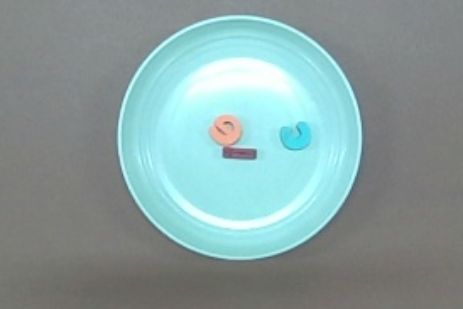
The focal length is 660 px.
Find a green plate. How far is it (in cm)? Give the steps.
Pixel: (249, 68)
Edges: (239, 17), (239, 259)
Size in pixels = 259 - 17 = 242 px
Real size ≈ 19.7 cm
Depth = focal length * real size / size in pixels = 660 * 19.7 / 242 = 53.7 cm
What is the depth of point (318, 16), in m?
0.542
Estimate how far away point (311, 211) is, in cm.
54.8
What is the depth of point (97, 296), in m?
0.572
